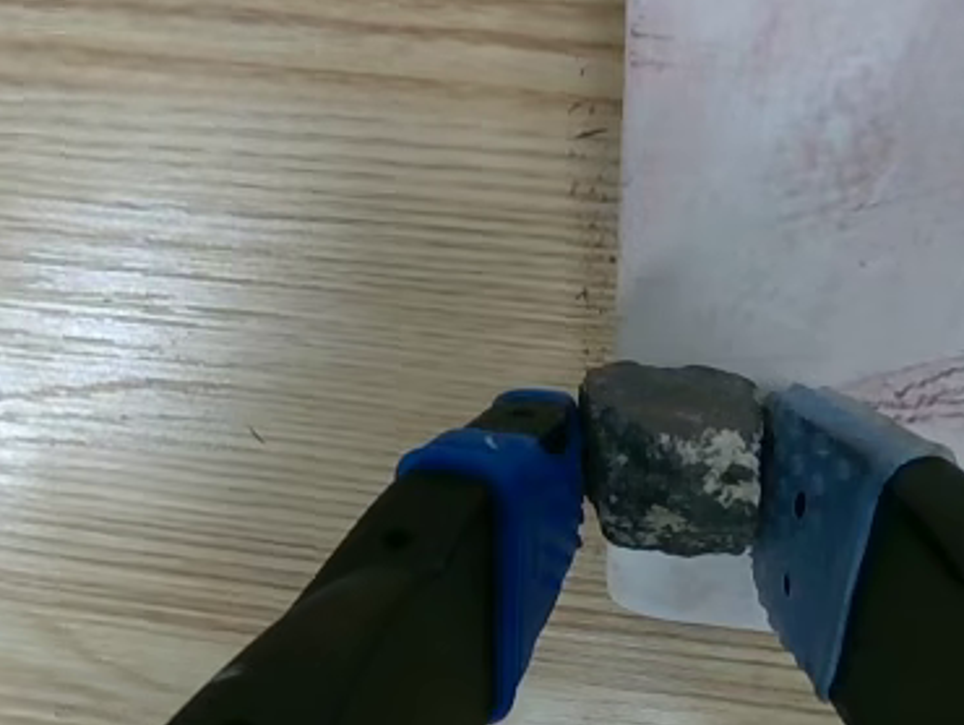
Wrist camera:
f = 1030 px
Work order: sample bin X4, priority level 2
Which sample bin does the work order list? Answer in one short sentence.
The work order lists sample bin X4.

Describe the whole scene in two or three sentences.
A gripper with blue-covered fingertips is holding a dark, rough, stone-like lump with pale patches. Beneath it is a flat whitish slab with faint reddish-purple smudges, lying on a light wood-grain surface. Small dark specks are scattered along the slab's left edge.

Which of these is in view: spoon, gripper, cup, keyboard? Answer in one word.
Gripper

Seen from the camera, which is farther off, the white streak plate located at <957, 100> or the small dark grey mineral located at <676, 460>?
The small dark grey mineral

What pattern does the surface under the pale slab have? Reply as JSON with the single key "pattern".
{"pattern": "wood grain"}

